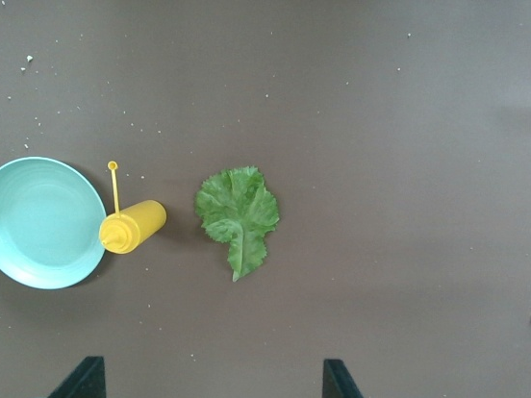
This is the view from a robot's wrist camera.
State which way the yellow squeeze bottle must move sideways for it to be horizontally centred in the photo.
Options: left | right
right
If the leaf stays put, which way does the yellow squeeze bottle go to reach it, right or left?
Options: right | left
right
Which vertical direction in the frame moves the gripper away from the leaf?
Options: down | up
down
